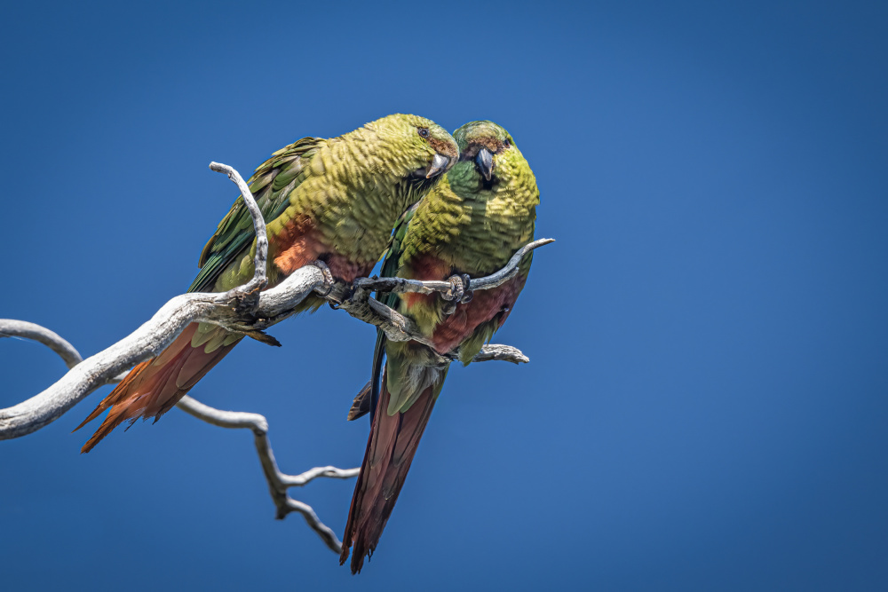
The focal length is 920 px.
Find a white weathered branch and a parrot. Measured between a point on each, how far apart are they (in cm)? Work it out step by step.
White weathered branch: pixel (447, 285), depth ≈ 58.7 cm
Parrot: pixel (439, 252), depth ≈ 61.3 cm
Difference across the image ≈ 2.3 cm
Depth difference = 61.3 - 58.7 = 2.6 cm
Distance = √(difference across the image² + depth difference²) = √(2.3² + 2.6²) = 3.5 cm
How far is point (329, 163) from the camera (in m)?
0.584
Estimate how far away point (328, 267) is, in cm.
57.8
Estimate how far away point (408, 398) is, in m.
0.679
